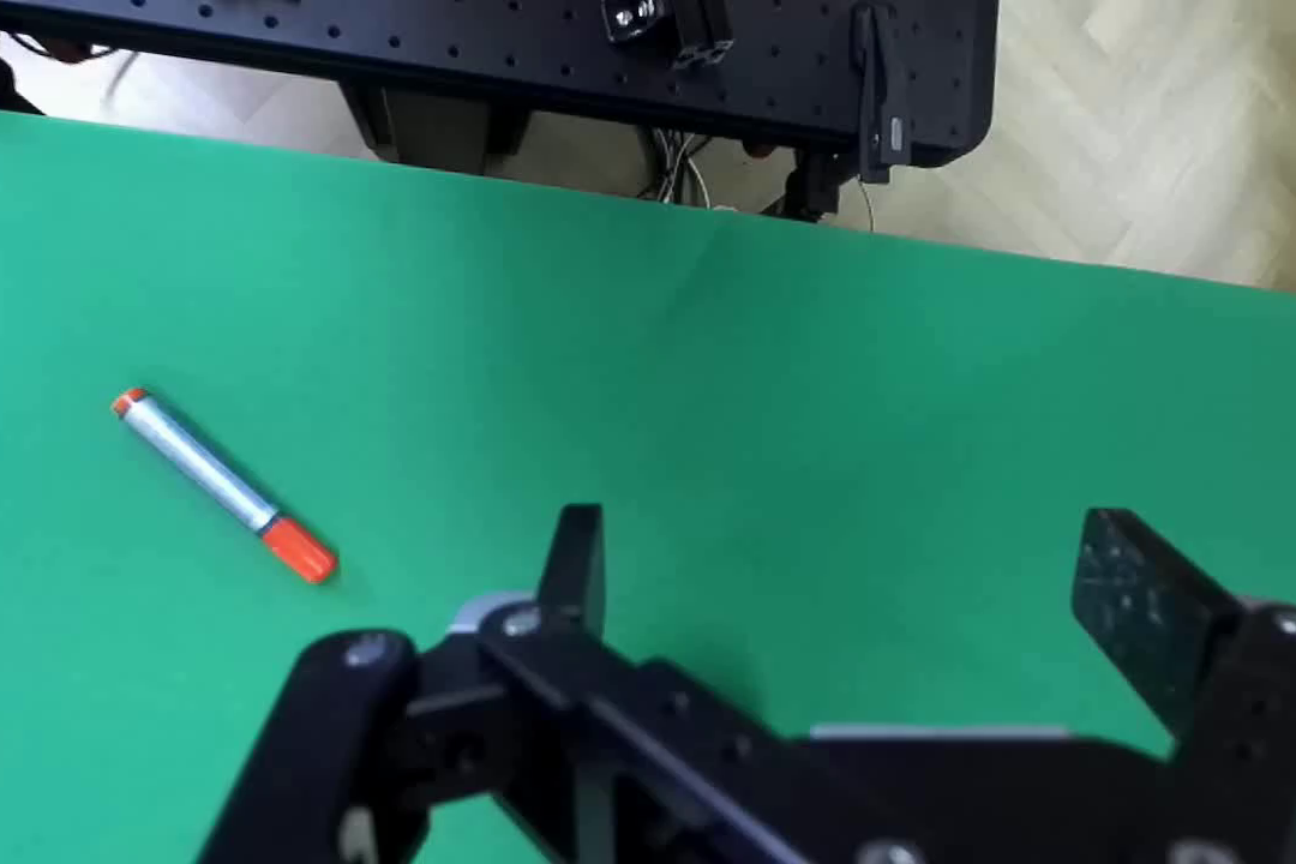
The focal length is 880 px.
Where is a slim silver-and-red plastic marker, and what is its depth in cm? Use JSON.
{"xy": [216, 477], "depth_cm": 43.3}
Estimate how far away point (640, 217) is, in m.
0.500
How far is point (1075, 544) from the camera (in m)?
0.575
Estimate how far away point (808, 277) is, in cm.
52.5
